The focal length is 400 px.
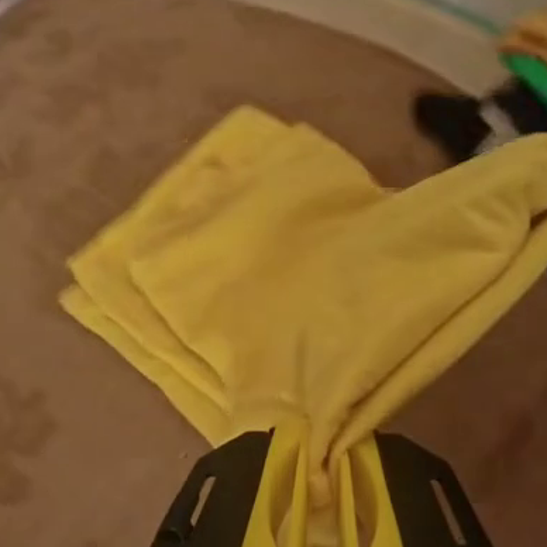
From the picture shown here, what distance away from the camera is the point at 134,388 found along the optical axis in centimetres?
34.2

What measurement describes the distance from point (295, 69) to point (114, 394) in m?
0.43

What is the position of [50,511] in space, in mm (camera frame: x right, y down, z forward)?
(-225, 202, 303)

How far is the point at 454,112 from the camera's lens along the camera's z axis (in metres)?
0.44

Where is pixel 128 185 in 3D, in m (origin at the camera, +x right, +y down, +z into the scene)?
(-0.161, -0.107, 0.450)

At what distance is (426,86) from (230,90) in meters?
0.23

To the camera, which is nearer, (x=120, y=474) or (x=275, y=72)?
(x=120, y=474)

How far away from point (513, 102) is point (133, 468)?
1.801 feet

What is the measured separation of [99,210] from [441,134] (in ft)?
1.25

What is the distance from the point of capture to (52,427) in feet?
1.10

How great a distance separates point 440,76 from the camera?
18.77 inches

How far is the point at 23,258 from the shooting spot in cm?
42.9

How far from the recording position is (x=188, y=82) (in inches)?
20.43

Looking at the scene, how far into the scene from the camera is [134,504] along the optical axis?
0.975ft

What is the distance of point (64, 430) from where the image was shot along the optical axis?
334mm

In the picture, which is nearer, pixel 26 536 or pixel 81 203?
pixel 26 536

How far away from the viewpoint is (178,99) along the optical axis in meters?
0.51

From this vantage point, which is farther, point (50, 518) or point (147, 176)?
point (147, 176)

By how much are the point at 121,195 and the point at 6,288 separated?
0.546 feet

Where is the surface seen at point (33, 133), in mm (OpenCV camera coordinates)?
(-344, -229, 535)

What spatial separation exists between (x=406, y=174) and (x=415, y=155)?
0.03 m
